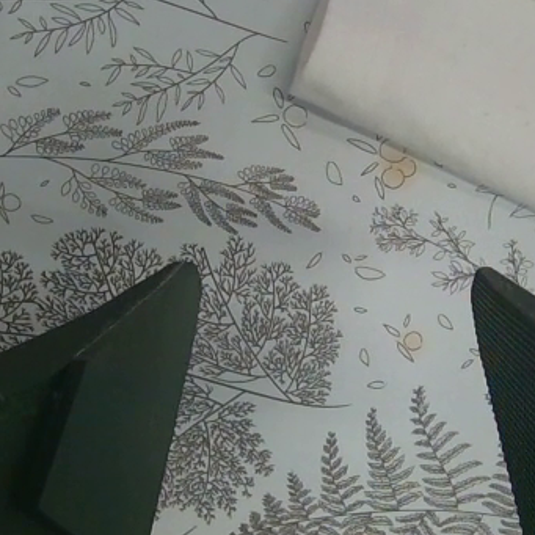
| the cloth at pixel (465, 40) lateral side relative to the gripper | Right. |
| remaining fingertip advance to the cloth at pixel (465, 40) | 0.105 m. |
